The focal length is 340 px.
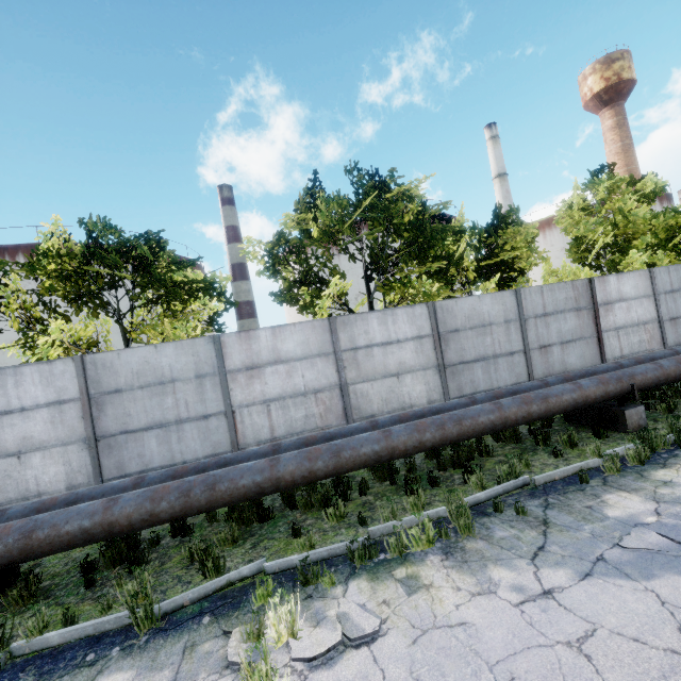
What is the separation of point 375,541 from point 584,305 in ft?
33.7

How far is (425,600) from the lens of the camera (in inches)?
148

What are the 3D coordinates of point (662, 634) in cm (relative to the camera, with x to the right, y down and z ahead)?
(277, 253, 293)

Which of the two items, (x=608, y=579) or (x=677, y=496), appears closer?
(x=608, y=579)

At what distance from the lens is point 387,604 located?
379 centimetres

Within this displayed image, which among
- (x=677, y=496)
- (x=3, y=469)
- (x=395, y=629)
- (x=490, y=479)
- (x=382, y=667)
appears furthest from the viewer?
(x=3, y=469)

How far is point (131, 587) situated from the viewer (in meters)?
4.55

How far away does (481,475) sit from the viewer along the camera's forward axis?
593 centimetres

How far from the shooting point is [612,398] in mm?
7355

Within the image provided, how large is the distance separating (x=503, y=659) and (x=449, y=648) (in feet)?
1.51

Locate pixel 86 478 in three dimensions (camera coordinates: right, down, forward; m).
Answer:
(-5.51, 2.99, 7.40)

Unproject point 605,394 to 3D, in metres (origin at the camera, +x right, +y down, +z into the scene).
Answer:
(5.64, 1.14, 7.23)

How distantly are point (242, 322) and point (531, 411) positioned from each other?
208 ft

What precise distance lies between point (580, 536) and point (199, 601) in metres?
4.96

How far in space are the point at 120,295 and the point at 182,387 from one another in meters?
71.7

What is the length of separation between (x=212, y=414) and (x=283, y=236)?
17.9 ft

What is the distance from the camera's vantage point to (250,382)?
8383 millimetres

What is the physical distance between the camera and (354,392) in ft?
29.6

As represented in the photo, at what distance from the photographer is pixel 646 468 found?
575cm

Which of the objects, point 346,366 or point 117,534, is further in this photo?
point 346,366

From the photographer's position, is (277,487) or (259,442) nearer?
(277,487)

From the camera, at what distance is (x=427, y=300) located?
1088 cm

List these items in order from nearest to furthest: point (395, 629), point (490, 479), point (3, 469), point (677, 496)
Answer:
point (395, 629) → point (677, 496) → point (490, 479) → point (3, 469)
